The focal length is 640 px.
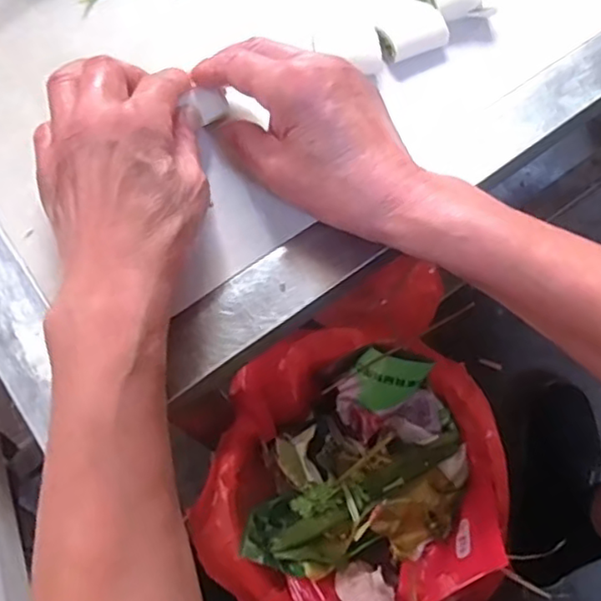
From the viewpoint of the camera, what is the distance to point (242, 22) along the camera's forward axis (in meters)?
0.413

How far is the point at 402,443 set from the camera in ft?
1.971

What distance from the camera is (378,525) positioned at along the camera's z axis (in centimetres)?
52.4

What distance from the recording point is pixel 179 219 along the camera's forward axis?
1.017ft

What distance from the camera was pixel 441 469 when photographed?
577mm

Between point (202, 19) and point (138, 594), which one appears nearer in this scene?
point (138, 594)

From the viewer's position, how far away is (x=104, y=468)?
27.4cm

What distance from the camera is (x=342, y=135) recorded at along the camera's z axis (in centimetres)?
30.7

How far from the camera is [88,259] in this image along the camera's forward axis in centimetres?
30.1

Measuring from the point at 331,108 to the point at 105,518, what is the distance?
206 millimetres

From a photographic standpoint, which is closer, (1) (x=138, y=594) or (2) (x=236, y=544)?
(1) (x=138, y=594)

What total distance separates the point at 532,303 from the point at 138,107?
0.209 metres

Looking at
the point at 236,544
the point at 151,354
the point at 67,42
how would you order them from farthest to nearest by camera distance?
the point at 236,544
the point at 67,42
the point at 151,354

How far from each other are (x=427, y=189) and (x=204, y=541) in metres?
0.379

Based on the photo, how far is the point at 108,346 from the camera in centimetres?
28.5

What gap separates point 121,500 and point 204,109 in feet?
0.704

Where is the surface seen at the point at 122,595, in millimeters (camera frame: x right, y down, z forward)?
(-68, 115, 264)

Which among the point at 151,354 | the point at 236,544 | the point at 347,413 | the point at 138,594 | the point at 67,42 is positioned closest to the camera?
the point at 138,594

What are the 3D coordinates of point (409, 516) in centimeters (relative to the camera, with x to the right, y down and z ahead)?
(9.2, 17.9, 53.0)

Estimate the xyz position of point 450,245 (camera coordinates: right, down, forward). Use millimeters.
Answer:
(72, -26, 297)

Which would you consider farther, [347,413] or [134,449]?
[347,413]

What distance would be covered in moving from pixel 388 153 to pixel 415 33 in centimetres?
11.7

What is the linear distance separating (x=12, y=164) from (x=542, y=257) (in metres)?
0.298
